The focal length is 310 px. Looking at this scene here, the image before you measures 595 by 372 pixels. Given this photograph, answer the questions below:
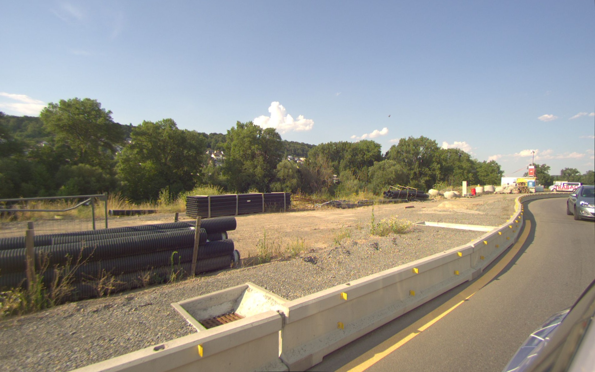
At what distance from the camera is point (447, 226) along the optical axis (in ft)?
33.4

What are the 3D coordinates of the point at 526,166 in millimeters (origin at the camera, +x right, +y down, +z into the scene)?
(50366, -3429, 66547)

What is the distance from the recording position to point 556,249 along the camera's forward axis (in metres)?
6.97

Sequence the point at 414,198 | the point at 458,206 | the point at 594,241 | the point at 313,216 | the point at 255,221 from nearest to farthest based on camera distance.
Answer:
the point at 594,241 < the point at 255,221 < the point at 313,216 < the point at 458,206 < the point at 414,198

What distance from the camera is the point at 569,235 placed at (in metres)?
8.82

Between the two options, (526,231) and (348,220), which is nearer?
(526,231)

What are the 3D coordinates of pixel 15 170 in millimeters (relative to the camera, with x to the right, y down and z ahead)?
(-71791, -2854, 79391)

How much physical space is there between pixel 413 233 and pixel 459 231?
1562 mm

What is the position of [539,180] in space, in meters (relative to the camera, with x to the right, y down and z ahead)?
(49.19, -0.36, 61.48)

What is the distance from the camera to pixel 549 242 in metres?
7.62

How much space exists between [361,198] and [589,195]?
599 inches

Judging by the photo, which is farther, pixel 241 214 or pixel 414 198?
pixel 414 198

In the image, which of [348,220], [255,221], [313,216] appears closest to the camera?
[255,221]

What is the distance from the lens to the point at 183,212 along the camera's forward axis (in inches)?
653

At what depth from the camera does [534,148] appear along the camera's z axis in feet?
215

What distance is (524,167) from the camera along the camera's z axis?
220 ft

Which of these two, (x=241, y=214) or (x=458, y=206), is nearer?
(x=241, y=214)

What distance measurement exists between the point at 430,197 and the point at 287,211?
75.8 feet

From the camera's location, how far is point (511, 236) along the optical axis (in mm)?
7542

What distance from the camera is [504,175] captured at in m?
68.0

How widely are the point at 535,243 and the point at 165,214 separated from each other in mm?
14507

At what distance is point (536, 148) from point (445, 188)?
41.1 meters

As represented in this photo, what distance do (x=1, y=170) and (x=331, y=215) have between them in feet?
307
